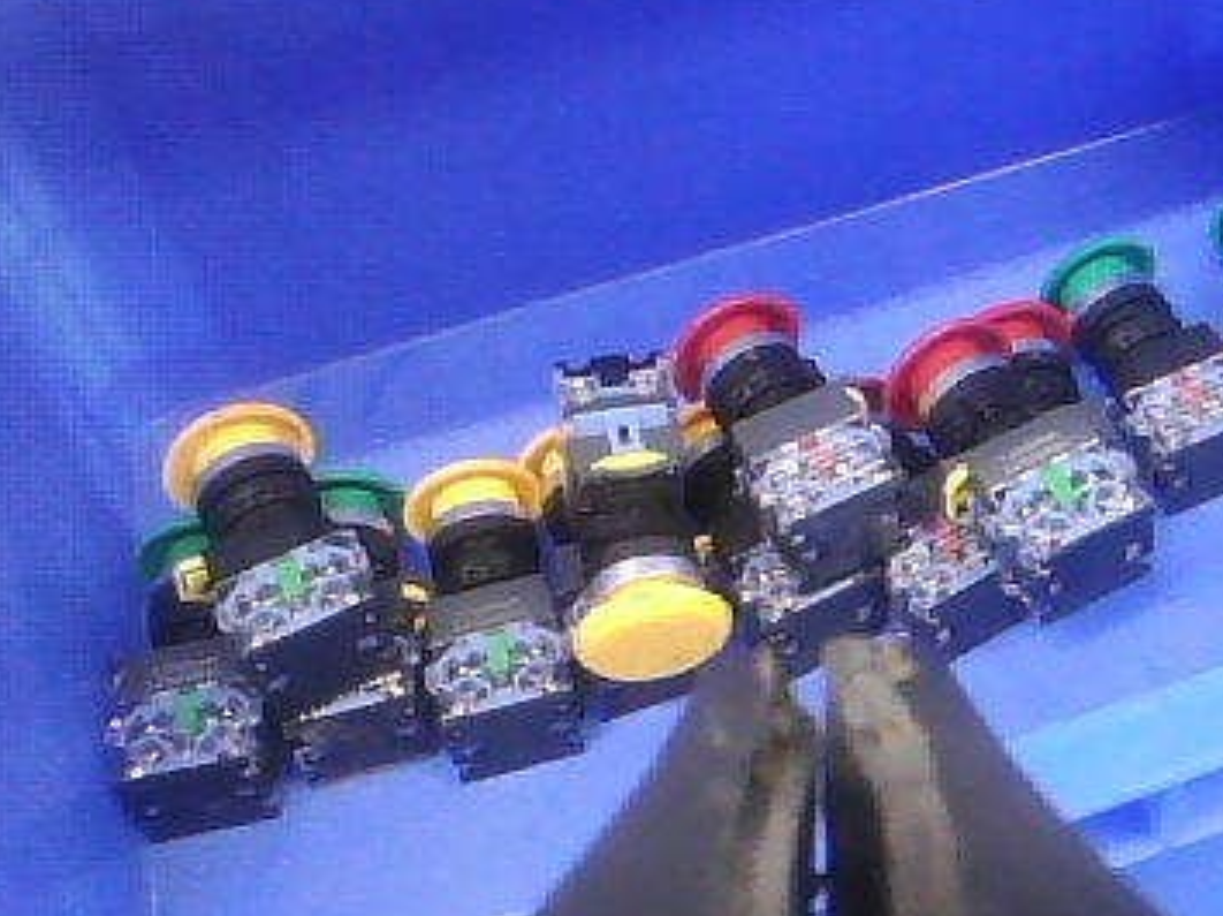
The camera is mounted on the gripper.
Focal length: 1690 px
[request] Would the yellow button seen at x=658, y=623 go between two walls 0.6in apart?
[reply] No.
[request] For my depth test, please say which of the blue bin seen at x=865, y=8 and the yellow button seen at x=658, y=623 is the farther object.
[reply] The blue bin.
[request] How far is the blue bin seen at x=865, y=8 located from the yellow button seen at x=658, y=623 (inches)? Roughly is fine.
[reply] 8in.
